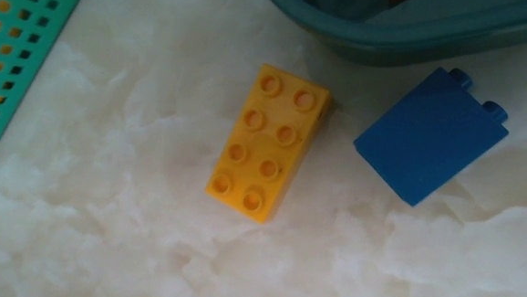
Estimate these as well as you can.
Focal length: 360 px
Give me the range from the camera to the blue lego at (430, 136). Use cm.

It's about 12.3 cm away.

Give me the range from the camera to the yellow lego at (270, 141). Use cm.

It's about 15.5 cm away.

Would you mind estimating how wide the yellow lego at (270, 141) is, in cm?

Roughly 3.3 cm.

